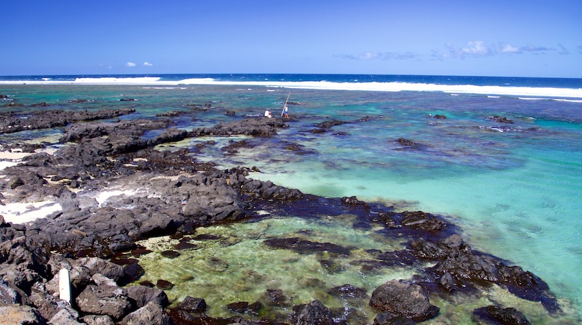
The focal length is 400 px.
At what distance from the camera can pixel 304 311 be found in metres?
6.75

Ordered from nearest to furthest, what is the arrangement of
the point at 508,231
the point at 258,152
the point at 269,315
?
the point at 269,315
the point at 508,231
the point at 258,152

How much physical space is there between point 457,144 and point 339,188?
11798 millimetres

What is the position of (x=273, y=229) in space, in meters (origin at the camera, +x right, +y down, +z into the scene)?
(-0.45, 1.74, 10.43)

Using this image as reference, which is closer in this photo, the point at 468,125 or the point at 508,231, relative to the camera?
the point at 508,231

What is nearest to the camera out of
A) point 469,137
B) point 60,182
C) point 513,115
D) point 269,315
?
point 269,315

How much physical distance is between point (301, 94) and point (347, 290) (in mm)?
55016

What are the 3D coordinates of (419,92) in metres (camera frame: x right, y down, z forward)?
(21.95, -12.01, 68.43)

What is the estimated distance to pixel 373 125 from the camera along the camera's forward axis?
29936mm

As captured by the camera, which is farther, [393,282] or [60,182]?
[60,182]

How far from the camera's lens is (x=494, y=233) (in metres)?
10.7

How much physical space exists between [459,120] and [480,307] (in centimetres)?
2849

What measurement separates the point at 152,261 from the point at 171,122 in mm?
21357

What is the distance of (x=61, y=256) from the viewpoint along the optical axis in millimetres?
7741

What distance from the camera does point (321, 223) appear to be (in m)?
10.8

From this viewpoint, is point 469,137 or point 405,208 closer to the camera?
point 405,208

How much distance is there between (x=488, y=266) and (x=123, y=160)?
14276 millimetres

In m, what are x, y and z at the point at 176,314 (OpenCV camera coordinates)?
(-1.94, 2.58, 6.79)

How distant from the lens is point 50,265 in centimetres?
720

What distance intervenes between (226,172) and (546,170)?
13376 mm

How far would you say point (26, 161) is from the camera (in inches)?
603

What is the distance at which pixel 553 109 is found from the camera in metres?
41.7

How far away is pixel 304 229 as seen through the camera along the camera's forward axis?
34.3 feet
